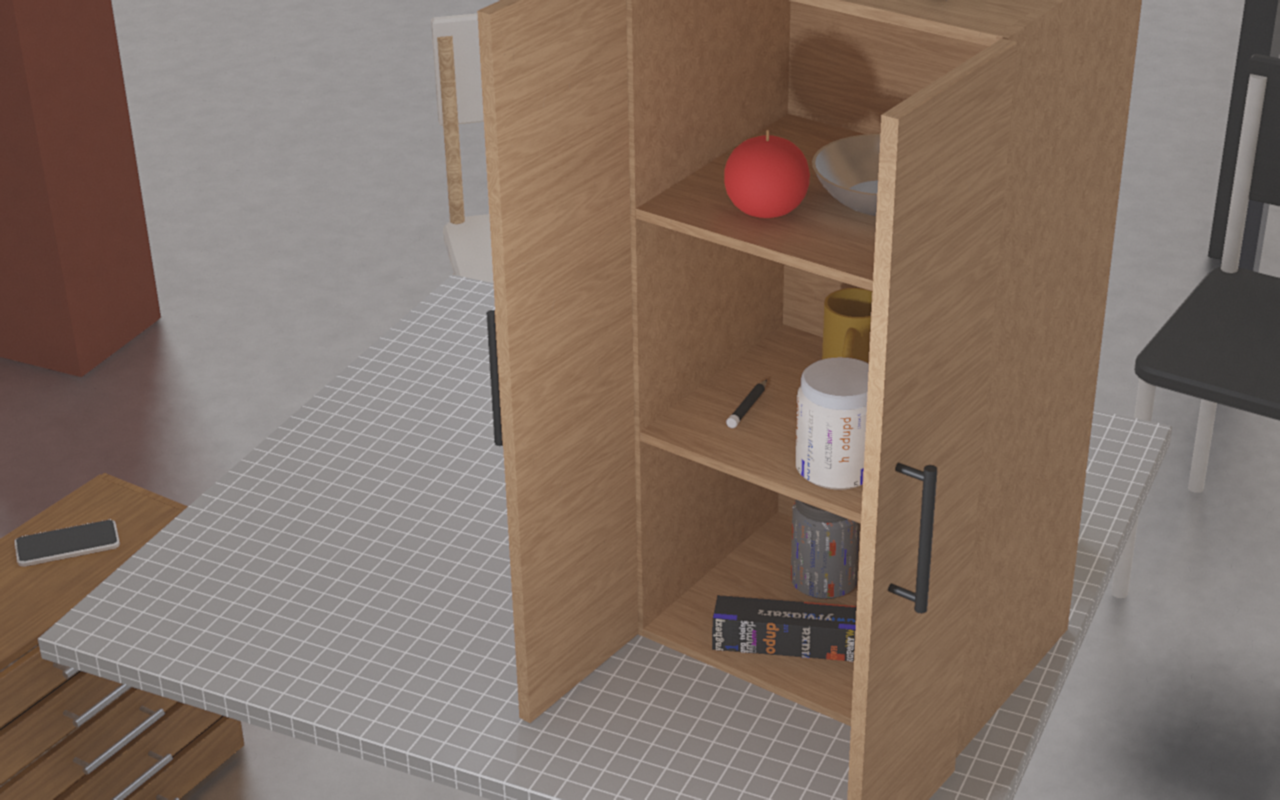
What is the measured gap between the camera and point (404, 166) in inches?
199.19

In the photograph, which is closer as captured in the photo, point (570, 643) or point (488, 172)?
point (488, 172)

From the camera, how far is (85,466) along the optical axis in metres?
3.917

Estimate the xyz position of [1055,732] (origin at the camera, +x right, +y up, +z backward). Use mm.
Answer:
(655, -524, -3218)

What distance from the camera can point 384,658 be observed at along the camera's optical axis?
2131 millimetres

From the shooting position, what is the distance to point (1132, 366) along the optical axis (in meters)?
4.178

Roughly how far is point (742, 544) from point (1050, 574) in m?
0.374

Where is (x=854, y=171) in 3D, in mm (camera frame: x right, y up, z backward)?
(203, 216, -1927)

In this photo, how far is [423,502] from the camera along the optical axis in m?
2.377

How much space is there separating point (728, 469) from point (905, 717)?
304mm

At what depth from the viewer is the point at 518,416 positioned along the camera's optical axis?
1854 millimetres

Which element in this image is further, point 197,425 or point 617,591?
point 197,425

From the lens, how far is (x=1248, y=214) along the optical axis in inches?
158.46

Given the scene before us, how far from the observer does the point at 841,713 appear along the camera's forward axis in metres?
2.030

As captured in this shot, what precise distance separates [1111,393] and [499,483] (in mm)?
2017

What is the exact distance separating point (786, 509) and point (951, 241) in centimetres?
77.6

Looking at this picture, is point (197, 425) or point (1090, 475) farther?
point (197, 425)
